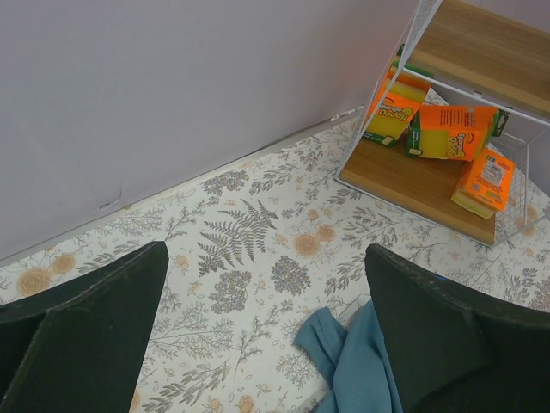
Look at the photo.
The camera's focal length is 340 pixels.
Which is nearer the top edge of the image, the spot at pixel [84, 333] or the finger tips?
the finger tips

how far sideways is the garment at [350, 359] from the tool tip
0.104m right

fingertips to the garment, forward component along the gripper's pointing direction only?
0.044m

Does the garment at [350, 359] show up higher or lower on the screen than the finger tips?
lower

